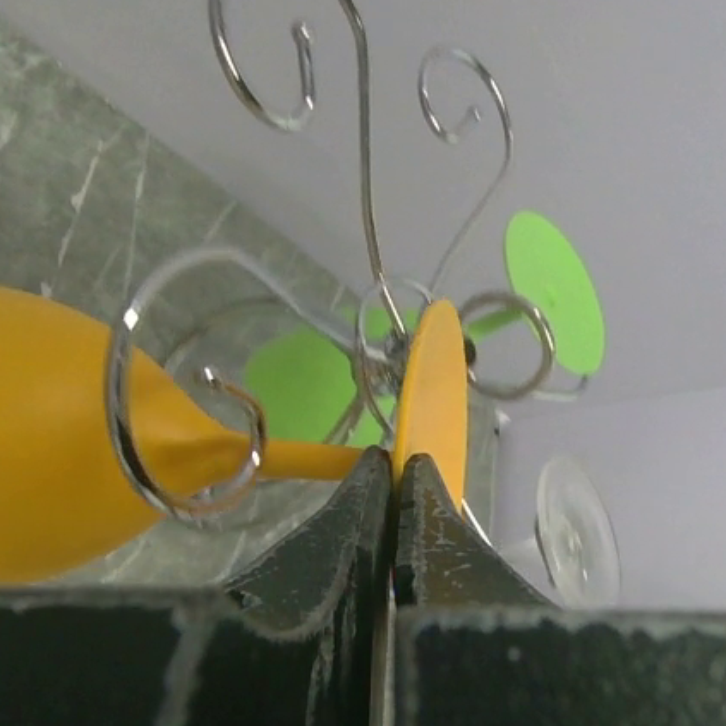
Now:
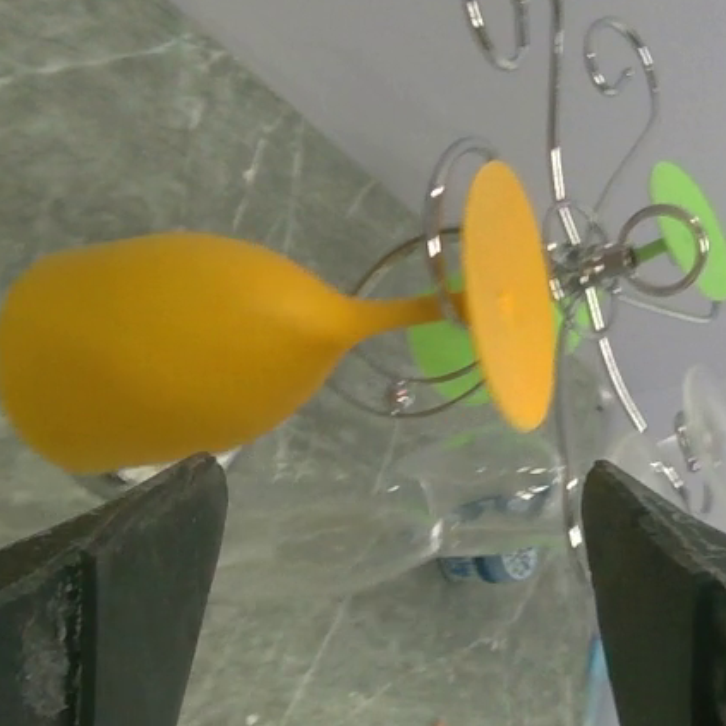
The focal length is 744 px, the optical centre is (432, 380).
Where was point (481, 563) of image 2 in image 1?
hidden
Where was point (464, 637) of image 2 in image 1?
hidden
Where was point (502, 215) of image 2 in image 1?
moved
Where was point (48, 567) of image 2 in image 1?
on the gripper
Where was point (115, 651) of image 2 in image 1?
on the gripper
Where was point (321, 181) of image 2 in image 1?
[171, 203]
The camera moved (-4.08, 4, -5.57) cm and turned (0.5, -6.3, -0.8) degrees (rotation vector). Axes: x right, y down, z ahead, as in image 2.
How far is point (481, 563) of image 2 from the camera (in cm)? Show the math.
Same point in image 1: hidden, so can't triangulate
Estimated depth ~ 67.4 cm
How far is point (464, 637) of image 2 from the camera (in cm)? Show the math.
Same point in image 1: hidden, so can't triangulate
Estimated depth ~ 70.7 cm
